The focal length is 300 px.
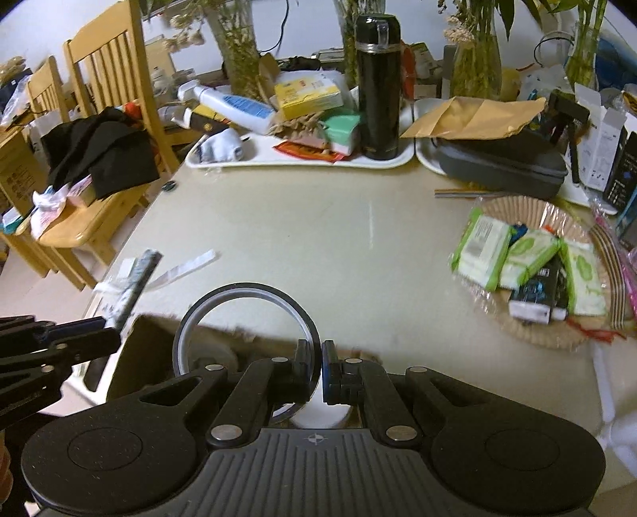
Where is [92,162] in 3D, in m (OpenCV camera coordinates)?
(-0.585, -0.296, 0.575)

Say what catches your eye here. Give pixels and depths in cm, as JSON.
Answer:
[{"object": "wicker basket", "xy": [534, 275], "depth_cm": 26.1}, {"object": "grey case", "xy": [502, 161], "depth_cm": 32.0}, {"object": "white tray", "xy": [303, 161], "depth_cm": 45.0}, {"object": "black flask", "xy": [377, 86], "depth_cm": 35.2}]

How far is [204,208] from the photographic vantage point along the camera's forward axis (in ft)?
1.471

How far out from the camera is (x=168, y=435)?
0.166 feet

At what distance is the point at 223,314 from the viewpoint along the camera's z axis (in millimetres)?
338

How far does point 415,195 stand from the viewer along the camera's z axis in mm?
404

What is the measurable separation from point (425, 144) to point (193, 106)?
0.461 metres

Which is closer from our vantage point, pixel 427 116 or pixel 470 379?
pixel 470 379

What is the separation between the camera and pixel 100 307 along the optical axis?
1.197ft

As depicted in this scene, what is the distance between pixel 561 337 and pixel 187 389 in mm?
339

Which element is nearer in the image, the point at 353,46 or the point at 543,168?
the point at 543,168

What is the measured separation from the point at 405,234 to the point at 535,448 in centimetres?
34.4

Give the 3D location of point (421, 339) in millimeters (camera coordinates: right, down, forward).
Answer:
(108, 66, 290)

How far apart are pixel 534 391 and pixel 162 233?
21.69 inches

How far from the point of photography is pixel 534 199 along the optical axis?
0.332 metres

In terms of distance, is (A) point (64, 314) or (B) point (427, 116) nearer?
(B) point (427, 116)

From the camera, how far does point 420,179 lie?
0.422m

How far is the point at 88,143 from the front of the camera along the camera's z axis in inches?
22.62
